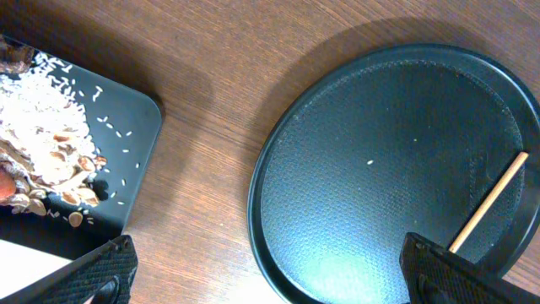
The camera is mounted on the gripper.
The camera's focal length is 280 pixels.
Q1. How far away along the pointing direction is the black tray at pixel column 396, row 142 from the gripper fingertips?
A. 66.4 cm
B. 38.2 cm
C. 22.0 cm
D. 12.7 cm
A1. C

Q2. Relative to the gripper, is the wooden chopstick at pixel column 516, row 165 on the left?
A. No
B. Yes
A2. A

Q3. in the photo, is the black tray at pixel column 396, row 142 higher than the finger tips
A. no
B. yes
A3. B

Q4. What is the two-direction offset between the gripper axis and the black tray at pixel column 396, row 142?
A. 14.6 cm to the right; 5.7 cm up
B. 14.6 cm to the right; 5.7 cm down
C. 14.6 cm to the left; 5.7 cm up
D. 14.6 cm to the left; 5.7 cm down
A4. B

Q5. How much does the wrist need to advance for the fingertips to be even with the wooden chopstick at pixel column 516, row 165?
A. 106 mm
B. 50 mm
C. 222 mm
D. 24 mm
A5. C

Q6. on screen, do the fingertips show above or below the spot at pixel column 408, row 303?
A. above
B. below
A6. A

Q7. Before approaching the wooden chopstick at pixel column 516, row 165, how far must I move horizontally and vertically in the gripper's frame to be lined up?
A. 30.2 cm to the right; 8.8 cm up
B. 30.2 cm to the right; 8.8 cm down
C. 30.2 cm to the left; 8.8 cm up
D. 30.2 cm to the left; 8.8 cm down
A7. B

